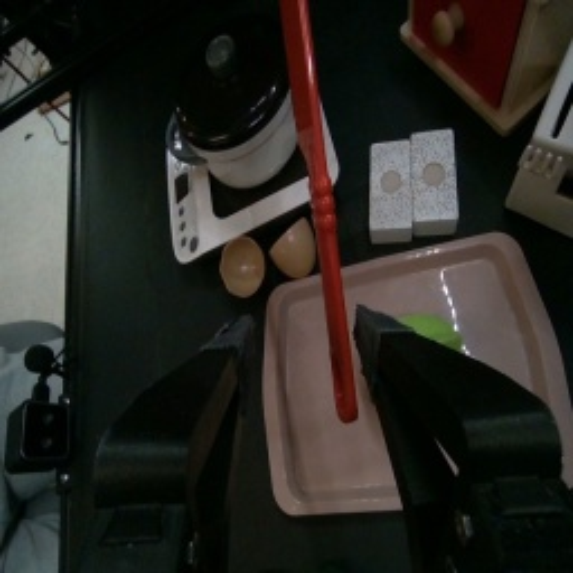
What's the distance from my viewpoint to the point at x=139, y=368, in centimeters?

about 36.8 cm

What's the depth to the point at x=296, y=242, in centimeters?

about 31.4 cm

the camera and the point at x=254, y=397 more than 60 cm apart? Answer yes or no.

no

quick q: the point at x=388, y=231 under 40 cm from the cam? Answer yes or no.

yes

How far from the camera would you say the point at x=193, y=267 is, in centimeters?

about 38.4 cm

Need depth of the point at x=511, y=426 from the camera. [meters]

about 0.073 m

